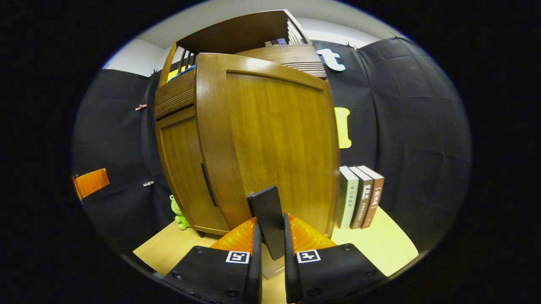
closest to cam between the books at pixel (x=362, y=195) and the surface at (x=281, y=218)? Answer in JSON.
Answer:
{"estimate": "surface at (x=281, y=218)"}
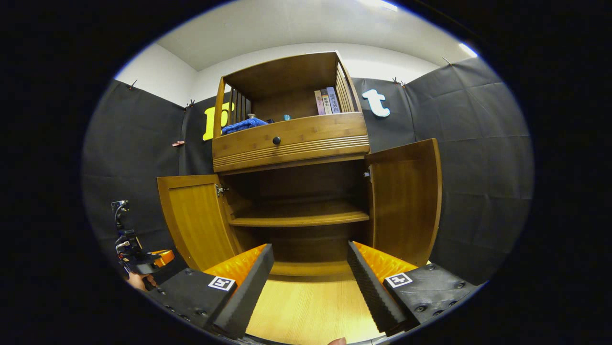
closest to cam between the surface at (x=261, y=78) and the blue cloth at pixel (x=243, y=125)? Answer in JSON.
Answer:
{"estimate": "blue cloth at pixel (x=243, y=125)"}
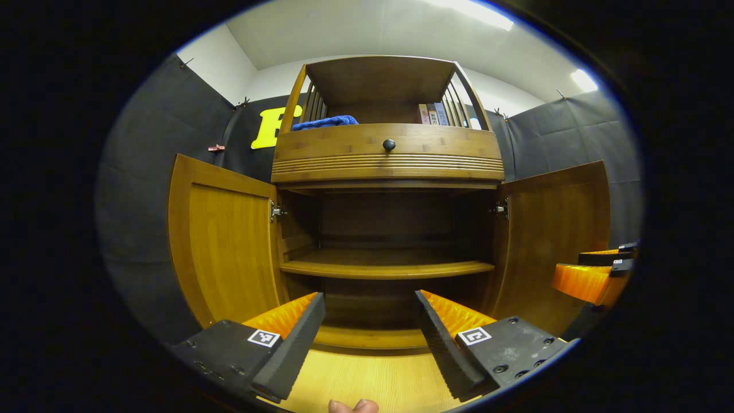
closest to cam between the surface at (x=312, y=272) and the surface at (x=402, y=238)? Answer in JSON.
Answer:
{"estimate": "surface at (x=312, y=272)"}
